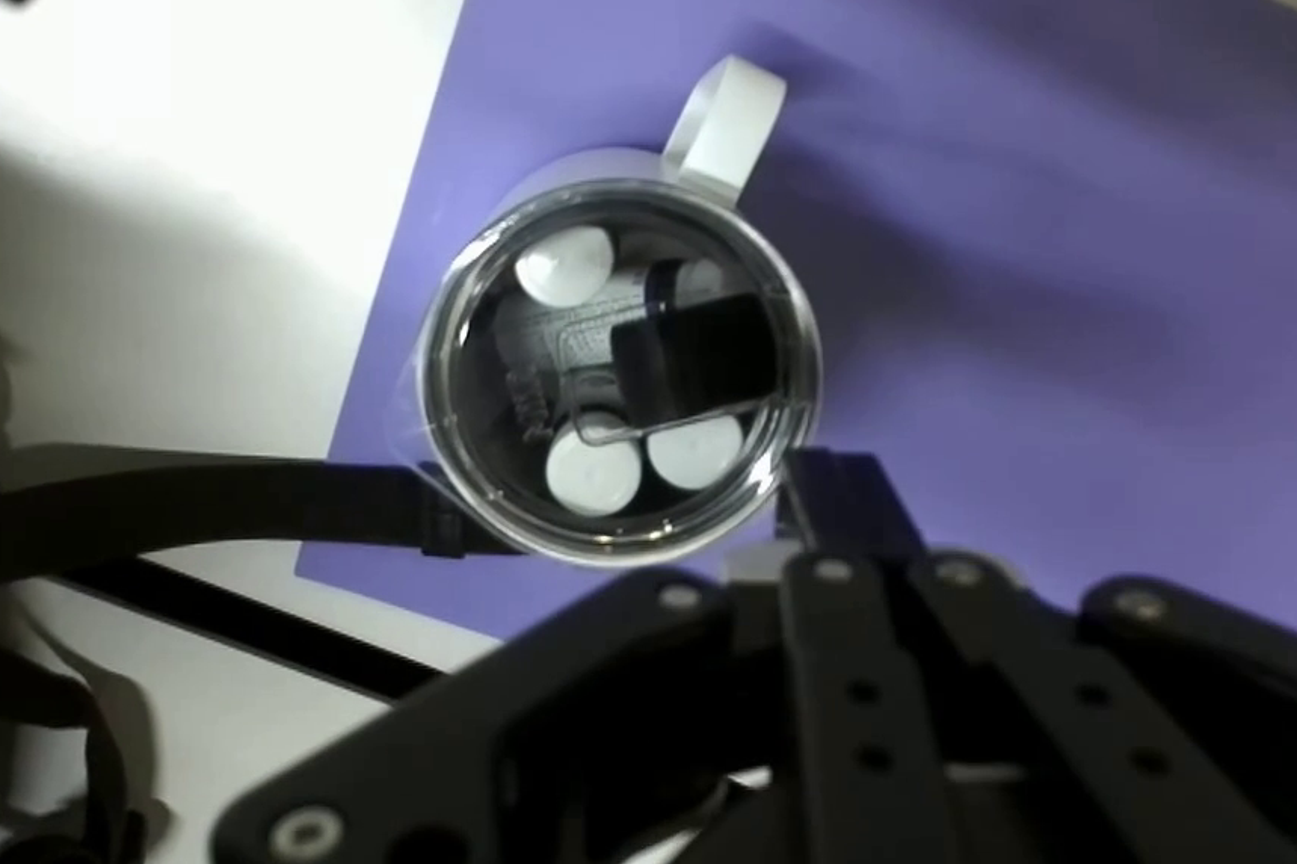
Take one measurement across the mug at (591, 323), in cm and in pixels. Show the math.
True span ≈ 8.3 cm
Edge pixels: (417, 347), (805, 295)
Apparent span = √((805 - 417)² + (347 - 295)²) = 391 px
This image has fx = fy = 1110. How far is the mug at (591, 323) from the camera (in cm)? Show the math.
Depth = focal length × true span / apparent span = 1110 × 8.3 / 391 = 23.6 cm
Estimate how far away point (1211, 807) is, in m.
0.082
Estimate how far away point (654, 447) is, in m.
0.245
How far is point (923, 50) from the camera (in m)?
0.310
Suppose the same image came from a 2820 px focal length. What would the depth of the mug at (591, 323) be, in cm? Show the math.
Depth = focal length × true span / apparent span = 2820 × 8.3 / 391 = 59.9 cm
